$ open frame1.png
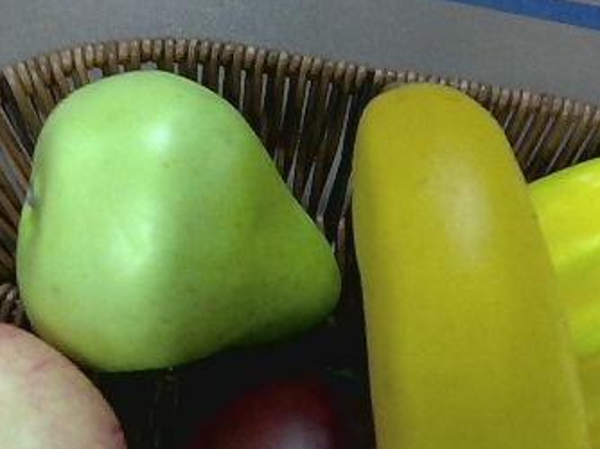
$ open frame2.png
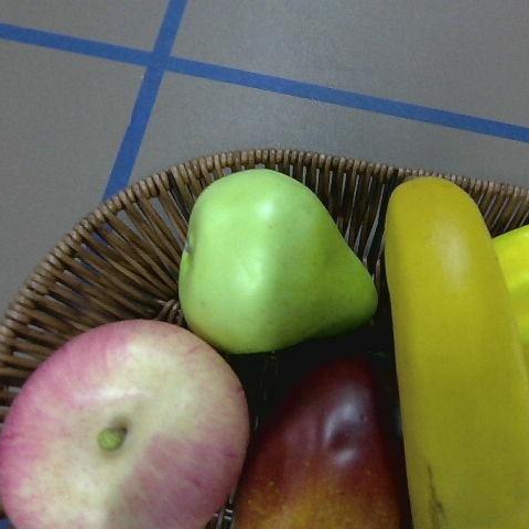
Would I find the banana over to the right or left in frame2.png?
Right.

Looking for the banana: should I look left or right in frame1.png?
Right.

